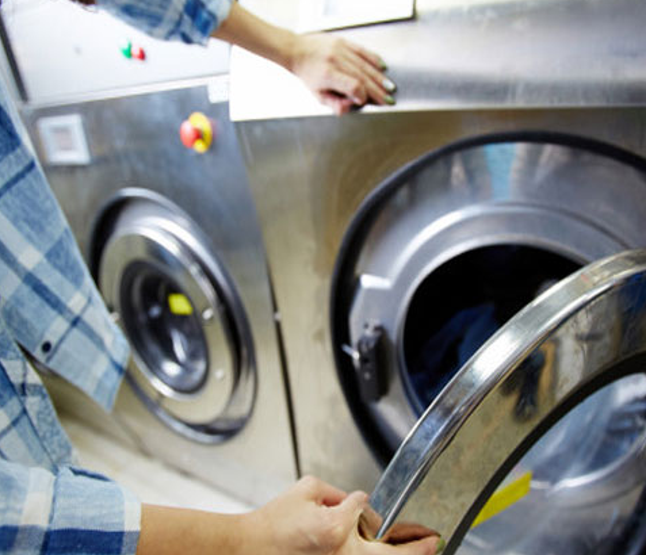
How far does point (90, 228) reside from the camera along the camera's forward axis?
1272 millimetres

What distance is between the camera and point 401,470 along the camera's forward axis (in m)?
0.39

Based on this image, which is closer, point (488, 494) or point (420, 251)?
point (488, 494)

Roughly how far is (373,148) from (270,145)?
189 mm

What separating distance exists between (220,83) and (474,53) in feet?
1.42

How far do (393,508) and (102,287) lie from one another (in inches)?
44.0

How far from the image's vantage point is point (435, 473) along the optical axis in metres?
0.38

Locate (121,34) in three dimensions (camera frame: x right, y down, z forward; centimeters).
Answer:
(-38, -46, 103)

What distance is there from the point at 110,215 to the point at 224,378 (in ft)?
1.52

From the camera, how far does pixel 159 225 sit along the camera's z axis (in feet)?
3.64

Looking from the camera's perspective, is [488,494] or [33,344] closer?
[488,494]

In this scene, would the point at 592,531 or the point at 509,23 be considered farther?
the point at 592,531

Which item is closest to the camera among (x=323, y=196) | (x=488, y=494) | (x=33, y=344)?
(x=488, y=494)

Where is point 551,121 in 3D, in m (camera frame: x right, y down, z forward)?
(0.25, -0.17, 0.56)

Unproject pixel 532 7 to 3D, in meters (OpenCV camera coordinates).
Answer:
(0.23, -0.29, 0.56)

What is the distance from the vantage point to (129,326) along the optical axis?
4.42ft

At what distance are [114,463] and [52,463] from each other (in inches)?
44.6

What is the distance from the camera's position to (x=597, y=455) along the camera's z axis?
74cm

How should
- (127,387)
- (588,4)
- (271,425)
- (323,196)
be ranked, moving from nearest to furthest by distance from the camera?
(588,4)
(323,196)
(271,425)
(127,387)

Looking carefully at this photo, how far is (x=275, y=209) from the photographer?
862 millimetres

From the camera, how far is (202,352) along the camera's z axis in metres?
1.28

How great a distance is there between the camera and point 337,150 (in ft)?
2.43

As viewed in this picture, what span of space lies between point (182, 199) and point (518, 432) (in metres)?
0.80
